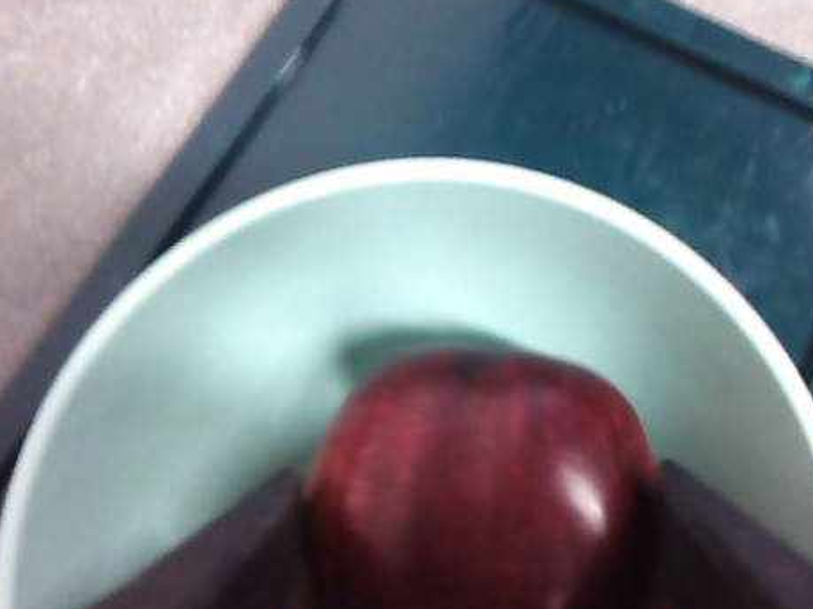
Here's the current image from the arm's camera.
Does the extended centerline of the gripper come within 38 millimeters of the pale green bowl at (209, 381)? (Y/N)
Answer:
N.
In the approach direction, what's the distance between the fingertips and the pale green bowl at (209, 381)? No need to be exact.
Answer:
About 0.03 meters.
